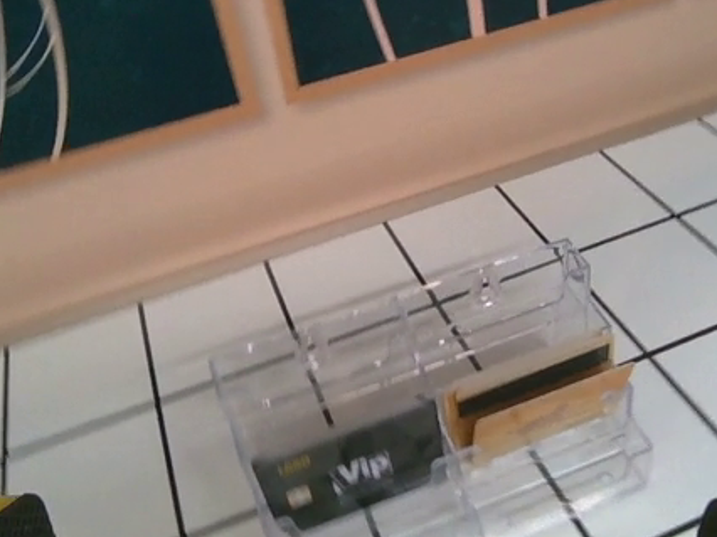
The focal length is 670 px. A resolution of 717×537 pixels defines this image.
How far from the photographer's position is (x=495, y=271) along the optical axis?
48.1cm

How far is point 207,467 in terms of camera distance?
393 millimetres

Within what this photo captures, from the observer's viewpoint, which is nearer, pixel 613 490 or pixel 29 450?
pixel 613 490

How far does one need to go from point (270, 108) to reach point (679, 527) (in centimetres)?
36.8

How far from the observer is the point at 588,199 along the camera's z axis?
526 mm

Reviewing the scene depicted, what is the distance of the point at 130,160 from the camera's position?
471mm

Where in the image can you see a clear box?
(435, 436)

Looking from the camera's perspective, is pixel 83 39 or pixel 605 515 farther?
pixel 83 39

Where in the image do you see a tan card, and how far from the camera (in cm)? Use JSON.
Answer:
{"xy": [536, 403], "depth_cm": 31.9}

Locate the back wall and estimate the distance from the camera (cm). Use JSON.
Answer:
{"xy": [335, 165], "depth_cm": 52.8}

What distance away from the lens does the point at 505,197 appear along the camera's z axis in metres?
0.541

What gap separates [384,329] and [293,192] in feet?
0.470

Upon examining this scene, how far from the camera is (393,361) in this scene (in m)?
0.432

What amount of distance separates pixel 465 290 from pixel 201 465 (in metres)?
0.213

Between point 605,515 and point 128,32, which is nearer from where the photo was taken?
point 605,515

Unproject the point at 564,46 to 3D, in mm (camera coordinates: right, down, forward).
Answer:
(166, -178, 536)

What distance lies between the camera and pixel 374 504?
0.334m

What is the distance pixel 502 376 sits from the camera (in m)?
0.326

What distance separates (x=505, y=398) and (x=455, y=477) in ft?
0.159

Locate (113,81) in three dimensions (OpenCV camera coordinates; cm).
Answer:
(-15.9, -12.1, 43.6)

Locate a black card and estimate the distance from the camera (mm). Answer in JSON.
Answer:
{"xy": [352, 472], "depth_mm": 321}
